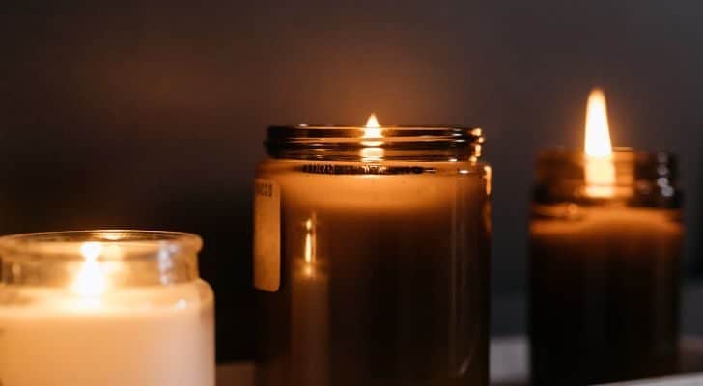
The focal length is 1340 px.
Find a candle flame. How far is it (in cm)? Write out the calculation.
Pixel: (599, 148)
Opposite edges: (596, 89), (601, 197)
Size in pixels = sqrt((601 - 596)^2 + (197 - 89)^2) = 108 px
Actual size ≈ 4.2 cm
Depth = focal length * actual size / size in pixels = 1340 * 4.2 / 108 = 52.1 cm
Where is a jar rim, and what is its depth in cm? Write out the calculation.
Pixel: (378, 140)
Opposite edges: (266, 142), (484, 140)
Size in pixels = sqrt((484 - 266)^2 + (142 - 140)^2) = 218 px
Actual size ≈ 7.0 cm
Depth = focal length * actual size / size in pixels = 1340 * 7.0 / 218 = 43.0 cm
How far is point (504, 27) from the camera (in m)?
0.550
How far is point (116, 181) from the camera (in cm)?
47.2
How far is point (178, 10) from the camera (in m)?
0.479
